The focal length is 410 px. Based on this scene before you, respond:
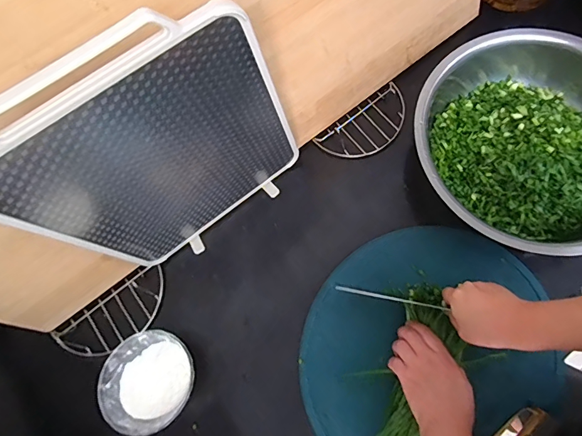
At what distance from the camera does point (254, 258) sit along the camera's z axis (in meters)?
0.65

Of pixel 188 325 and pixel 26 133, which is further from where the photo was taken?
pixel 188 325

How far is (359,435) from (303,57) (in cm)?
50.4

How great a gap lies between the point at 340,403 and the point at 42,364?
469mm

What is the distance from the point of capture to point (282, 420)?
0.58m

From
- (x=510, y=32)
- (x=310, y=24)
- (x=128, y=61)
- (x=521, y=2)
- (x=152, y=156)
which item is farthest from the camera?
(x=521, y=2)

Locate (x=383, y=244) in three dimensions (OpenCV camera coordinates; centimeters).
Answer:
(14.0, 3.9, 60.7)

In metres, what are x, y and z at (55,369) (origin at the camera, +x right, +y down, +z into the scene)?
(-0.364, 0.235, 0.728)

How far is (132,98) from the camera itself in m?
0.38

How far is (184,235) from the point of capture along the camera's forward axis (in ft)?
2.19

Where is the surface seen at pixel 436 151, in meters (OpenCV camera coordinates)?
(0.223, -0.101, 0.594)

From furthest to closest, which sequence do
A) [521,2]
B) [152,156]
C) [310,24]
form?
1. [521,2]
2. [310,24]
3. [152,156]

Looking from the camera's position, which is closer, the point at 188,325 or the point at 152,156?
the point at 152,156

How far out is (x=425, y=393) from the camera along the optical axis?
48.7 centimetres

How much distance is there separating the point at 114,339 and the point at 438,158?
55.3cm

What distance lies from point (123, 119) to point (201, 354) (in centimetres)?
37.5

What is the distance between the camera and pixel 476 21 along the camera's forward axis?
0.73 metres

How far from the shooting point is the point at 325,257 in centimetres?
62.8

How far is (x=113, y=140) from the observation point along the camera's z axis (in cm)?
40.8

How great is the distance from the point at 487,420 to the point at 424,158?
1.172ft

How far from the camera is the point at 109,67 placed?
342mm

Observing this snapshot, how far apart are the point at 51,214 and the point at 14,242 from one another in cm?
11.0

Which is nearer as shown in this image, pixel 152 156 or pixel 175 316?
pixel 152 156
